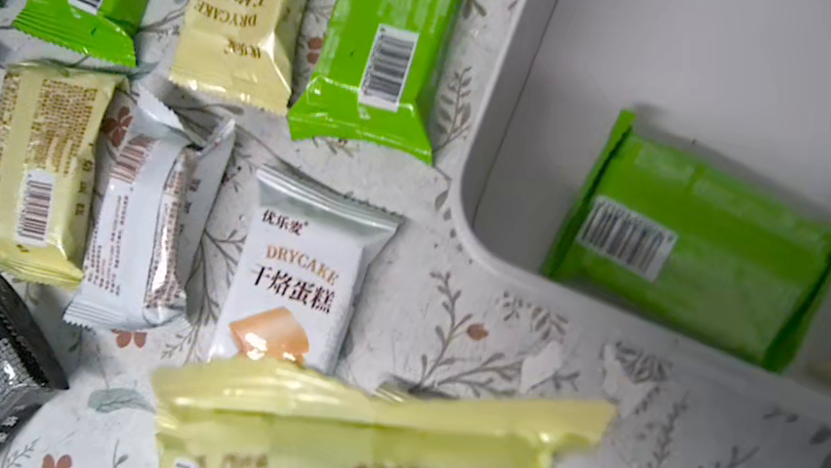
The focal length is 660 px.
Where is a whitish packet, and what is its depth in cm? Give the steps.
Pixel: (163, 176)
Edge pixels: (96, 203), (201, 233)
Size in the image = sqrt((201 - 96)**2 + (233 - 203)**2) = 109 px
Actual size ~ 3.9 cm
Distance = focal length * actual size / size in the image = 660 * 3.9 / 109 = 23.6 cm
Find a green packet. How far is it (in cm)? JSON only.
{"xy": [678, 236], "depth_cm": 19.0}
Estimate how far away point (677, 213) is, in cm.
19.1
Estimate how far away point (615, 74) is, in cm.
21.4
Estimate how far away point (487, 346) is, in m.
0.222
